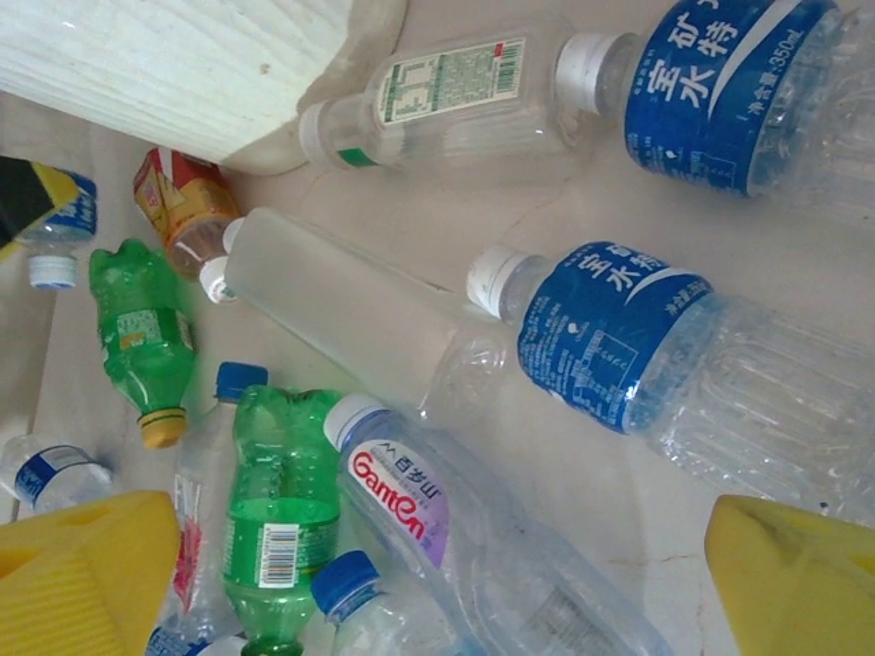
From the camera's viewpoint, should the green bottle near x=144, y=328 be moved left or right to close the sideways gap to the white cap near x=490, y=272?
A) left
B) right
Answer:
B)
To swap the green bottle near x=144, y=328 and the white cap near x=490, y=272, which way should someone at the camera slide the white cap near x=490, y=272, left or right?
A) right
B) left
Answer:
B)
